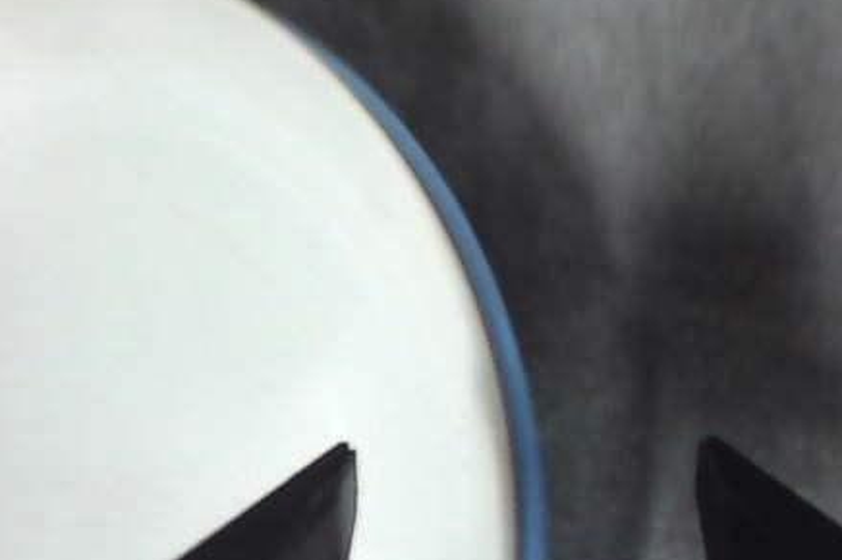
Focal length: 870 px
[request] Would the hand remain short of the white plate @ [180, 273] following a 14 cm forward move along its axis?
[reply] Nope.
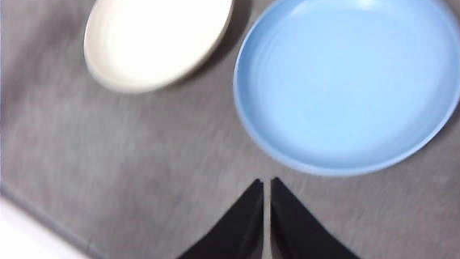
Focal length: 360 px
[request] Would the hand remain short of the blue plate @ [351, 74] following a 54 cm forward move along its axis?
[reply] Nope.
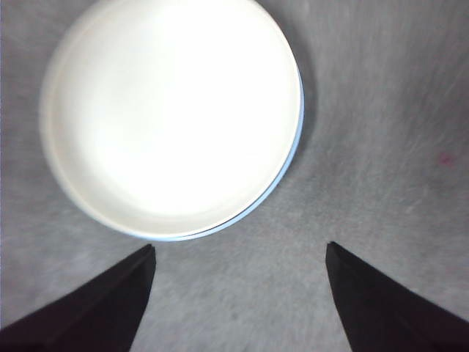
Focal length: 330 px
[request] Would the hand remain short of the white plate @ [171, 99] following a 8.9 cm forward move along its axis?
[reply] Yep.
